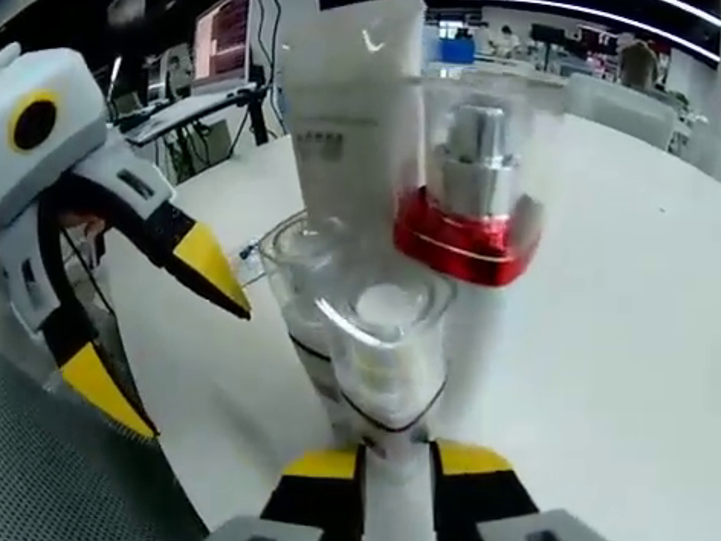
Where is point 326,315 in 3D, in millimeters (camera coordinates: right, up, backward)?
(-9, -12, -83)

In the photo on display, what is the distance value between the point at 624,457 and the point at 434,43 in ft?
10.117

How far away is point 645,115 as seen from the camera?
26.03 inches

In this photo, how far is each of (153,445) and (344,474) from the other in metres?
0.175

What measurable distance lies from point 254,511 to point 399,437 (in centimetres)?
10.8

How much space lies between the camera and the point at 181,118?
481mm

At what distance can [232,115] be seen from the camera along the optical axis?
1.731 m

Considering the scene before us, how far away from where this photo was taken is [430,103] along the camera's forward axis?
0.238 ft

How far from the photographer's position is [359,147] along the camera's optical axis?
0.300 feet

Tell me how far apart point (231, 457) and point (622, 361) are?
0.266 metres

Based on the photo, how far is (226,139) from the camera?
177.0 centimetres

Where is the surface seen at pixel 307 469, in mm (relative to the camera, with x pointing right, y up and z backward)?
(-17, -58, -81)

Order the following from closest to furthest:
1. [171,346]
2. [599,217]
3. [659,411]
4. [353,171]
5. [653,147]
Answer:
1. [353,171]
2. [659,411]
3. [171,346]
4. [599,217]
5. [653,147]

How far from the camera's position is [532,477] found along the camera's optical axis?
4.89 inches

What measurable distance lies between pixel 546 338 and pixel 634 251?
0.186m

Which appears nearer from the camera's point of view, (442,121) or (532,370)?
(442,121)

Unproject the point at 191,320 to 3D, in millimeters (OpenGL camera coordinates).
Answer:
(-148, -39, -250)

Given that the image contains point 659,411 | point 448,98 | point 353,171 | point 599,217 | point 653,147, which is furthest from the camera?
point 653,147

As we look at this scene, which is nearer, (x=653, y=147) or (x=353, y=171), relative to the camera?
(x=353, y=171)

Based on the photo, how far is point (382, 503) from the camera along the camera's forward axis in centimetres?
13.0

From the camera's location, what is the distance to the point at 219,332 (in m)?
0.235

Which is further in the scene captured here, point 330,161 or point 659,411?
point 659,411

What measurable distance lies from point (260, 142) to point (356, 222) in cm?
80.8
